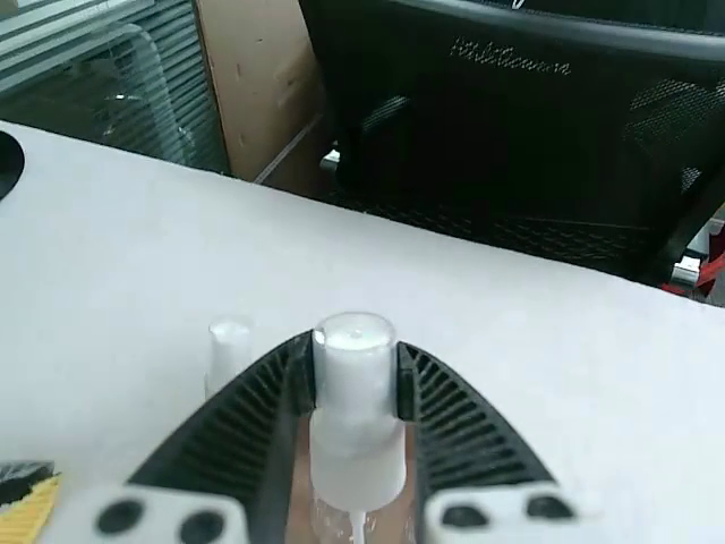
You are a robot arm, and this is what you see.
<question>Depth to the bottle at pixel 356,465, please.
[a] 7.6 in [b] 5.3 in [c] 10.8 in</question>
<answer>b</answer>
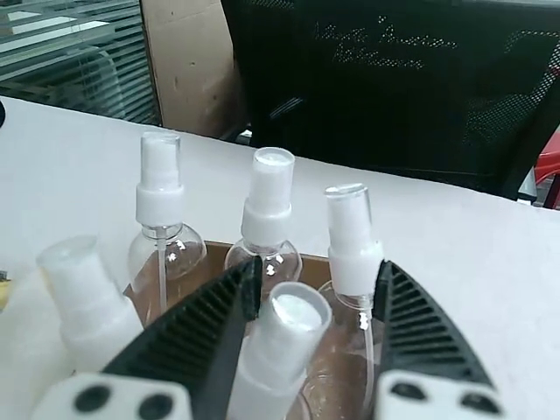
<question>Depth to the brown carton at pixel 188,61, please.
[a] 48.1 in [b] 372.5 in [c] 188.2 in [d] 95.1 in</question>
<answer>a</answer>
